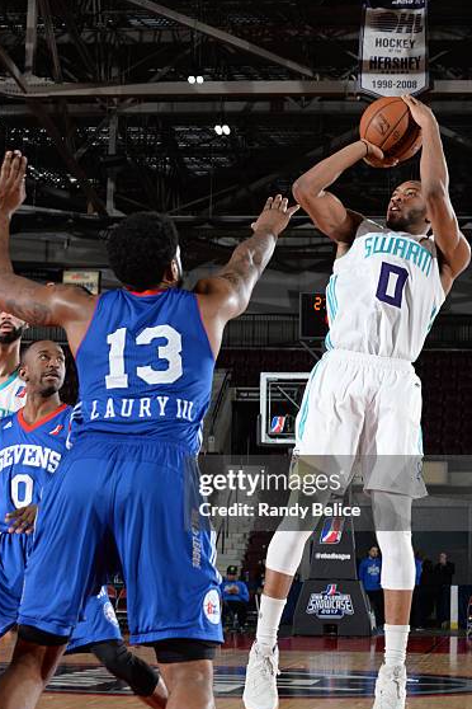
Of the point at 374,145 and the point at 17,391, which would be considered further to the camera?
the point at 17,391

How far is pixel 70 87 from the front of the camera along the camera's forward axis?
1474cm

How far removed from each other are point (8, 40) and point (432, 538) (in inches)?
560

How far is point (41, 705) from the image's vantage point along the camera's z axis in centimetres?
753

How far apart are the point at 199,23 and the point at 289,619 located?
33.2ft

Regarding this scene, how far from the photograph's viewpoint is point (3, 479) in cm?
530

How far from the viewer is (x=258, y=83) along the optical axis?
14.3 m

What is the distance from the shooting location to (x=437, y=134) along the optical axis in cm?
474

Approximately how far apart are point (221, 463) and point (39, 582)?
2036 cm

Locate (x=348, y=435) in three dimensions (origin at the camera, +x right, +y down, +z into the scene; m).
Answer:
(0.50, 0.36, 4.86)

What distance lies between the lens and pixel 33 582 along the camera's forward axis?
365 centimetres

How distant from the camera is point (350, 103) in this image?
1902 centimetres

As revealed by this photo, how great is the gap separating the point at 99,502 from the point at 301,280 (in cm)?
2458

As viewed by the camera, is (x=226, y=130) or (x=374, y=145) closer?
(x=374, y=145)

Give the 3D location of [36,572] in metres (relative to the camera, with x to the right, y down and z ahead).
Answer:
(-0.67, 0.73, 3.65)

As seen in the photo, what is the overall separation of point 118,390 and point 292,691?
557 centimetres

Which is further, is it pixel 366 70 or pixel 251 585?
pixel 251 585

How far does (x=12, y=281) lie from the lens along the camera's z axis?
3924mm

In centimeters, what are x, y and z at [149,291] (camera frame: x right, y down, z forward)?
(-31, -23, 389)

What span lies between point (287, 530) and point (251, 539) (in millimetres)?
19817

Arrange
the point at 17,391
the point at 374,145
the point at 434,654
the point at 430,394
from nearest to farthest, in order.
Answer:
the point at 374,145 < the point at 17,391 < the point at 434,654 < the point at 430,394

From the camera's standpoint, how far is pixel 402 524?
4.72m

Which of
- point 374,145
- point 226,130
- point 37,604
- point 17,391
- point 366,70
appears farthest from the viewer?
point 226,130
